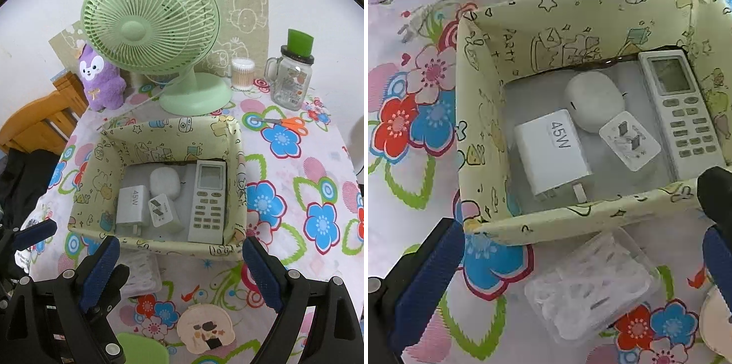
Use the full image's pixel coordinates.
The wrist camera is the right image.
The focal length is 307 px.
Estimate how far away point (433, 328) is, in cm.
19.8
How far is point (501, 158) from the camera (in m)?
0.206
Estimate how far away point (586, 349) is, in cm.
19.5
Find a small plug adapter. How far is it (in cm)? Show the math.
Pixel: (629, 141)
Edge pixels: (611, 119), (649, 161)
Apparent size = √((649 − 611)² + (161 − 119)²) = 57 px
Physical size ≈ 3.9 cm
Depth = focal length × physical size ÷ apparent size = 307 × 3.9 ÷ 57 = 21.0 cm
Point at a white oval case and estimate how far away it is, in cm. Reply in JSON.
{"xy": [594, 101], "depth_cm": 24.4}
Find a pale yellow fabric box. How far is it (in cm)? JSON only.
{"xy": [479, 107], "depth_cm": 18.3}
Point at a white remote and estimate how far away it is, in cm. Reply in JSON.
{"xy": [681, 113], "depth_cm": 23.9}
